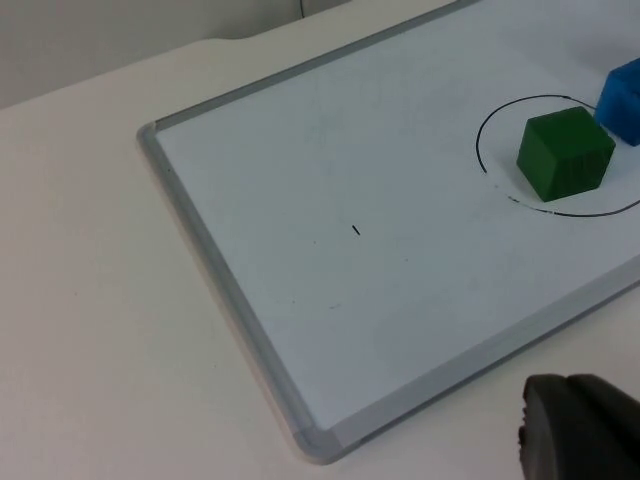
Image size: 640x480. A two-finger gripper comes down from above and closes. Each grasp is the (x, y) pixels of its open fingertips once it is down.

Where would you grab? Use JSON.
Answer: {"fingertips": [[512, 142], [619, 176]]}

